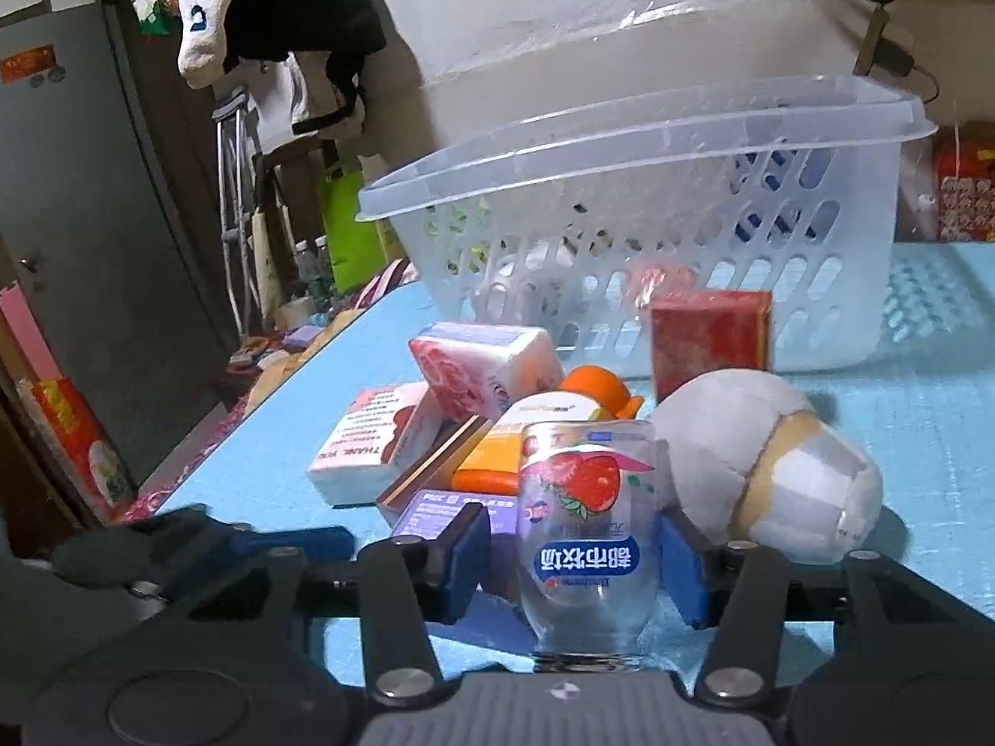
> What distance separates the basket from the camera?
20.5 centimeters
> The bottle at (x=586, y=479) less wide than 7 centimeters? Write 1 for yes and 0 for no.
1
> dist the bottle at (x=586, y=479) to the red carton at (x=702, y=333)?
9.9 centimeters
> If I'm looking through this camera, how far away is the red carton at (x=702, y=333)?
20.7 centimeters
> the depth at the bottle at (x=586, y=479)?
13.0 centimeters
